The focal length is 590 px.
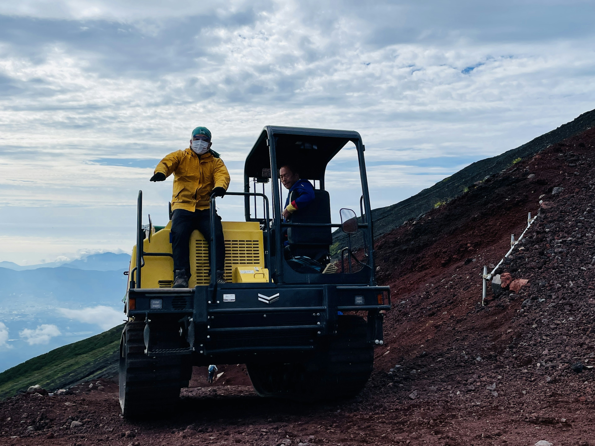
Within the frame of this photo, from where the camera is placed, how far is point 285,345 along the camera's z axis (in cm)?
686

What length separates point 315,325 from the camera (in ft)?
22.1

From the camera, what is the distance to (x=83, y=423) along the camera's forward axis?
287 inches

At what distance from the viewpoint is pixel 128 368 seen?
6.57 metres

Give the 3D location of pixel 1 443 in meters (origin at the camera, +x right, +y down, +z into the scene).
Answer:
(-3.21, 2.39, 6.42)

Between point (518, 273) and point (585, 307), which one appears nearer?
point (585, 307)

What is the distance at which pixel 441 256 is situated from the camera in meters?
15.9

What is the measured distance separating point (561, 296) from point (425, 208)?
59.9ft

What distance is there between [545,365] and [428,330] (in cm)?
330

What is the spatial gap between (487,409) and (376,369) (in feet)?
10.8

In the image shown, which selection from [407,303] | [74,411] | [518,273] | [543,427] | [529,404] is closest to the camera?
[543,427]

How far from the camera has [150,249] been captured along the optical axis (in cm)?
735

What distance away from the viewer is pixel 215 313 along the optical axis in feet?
21.2

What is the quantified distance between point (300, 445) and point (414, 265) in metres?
12.2

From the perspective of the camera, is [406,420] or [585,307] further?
[585,307]

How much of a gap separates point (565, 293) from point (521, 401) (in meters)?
2.98

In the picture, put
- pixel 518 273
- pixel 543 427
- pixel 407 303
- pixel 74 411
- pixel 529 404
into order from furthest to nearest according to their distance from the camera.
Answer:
pixel 407 303 > pixel 518 273 > pixel 74 411 > pixel 529 404 > pixel 543 427

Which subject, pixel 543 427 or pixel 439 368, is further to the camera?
pixel 439 368

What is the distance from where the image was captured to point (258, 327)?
21.7ft

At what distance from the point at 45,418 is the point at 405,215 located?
22.0 m

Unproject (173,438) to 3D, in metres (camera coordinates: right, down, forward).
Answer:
(-1.25, 2.18, 5.97)

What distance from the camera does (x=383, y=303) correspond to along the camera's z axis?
23.4 ft

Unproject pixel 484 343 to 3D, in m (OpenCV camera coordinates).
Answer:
(2.79, 1.80, 8.83)
